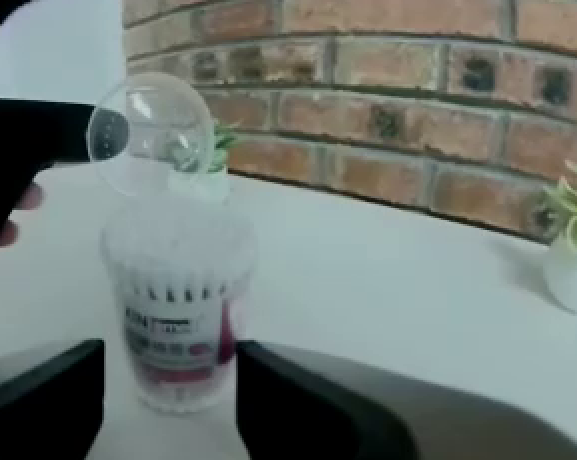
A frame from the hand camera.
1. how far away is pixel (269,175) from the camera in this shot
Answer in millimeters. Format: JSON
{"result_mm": 397}
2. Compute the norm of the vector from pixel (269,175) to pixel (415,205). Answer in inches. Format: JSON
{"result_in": 6.9}
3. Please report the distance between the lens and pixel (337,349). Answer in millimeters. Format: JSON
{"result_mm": 169}
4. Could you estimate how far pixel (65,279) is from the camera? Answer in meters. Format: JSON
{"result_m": 0.174}
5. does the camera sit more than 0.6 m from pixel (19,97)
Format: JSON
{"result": false}
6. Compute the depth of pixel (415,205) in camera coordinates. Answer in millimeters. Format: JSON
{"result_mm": 342}
